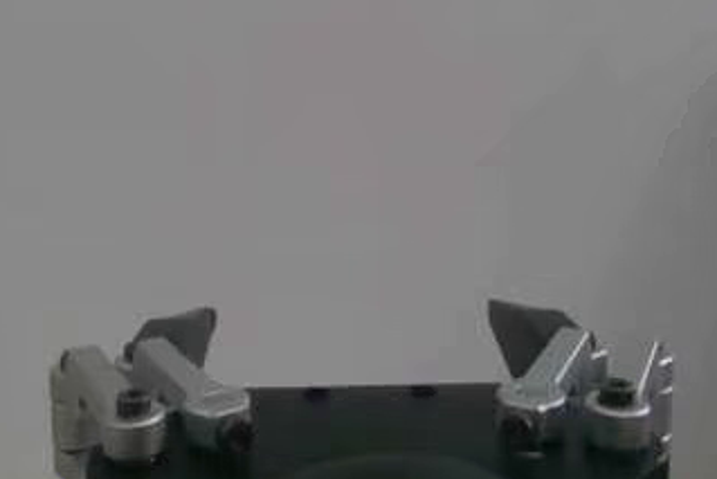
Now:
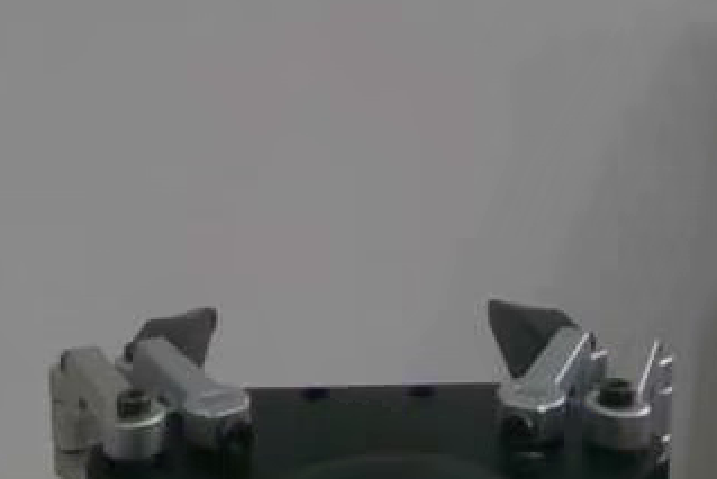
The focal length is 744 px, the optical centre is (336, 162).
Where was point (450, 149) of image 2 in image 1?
[476, 210]
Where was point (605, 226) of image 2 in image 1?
[639, 281]
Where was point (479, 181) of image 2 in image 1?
[507, 241]
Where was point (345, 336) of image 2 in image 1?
hidden
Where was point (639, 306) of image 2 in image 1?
[679, 363]
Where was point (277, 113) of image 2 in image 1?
[299, 182]
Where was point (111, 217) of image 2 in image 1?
[137, 295]
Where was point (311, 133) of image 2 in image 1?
[334, 201]
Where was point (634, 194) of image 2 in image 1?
[668, 247]
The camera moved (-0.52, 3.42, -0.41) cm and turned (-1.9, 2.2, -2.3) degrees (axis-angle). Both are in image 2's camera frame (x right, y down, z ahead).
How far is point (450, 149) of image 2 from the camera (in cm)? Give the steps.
Match in image 1: (476, 210)
Lens distortion: small
Without the rotation = (476, 210) rotated by (1.9, -2.2, 2.3) degrees = (445, 190)
Shift in y = 190 − 149 = 41 px
Pixels from centre = 190 − 162 = 28 px
Depth = (focal length × move down − pixels from centre × move ahead) ÷ shift = (744 × 3.42 − 28 × (-0.41)) ÷ 41 = (2544.48 − (-11.48)) ÷ 41 = 2555.96 ÷ 41 = 62.3 cm
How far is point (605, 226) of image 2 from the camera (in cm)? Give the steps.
Match in image 1: (639, 281)
Lens distortion: small
Without the rotation = (639, 281) rotated by (1.9, -2.2, 2.3) degrees = (600, 266)
Shift in y = 266 − 226 = 40 px
Pixels from centre = 266 − 162 = 104 px
Depth = (focal length × move down − pixels from centre × move ahead) ÷ shift = (744 × 3.42 − 104 × (-0.41)) ÷ 40 = (2544.48 − (-42.64)) ÷ 40 = 2587.12 ÷ 40 = 64.7 cm
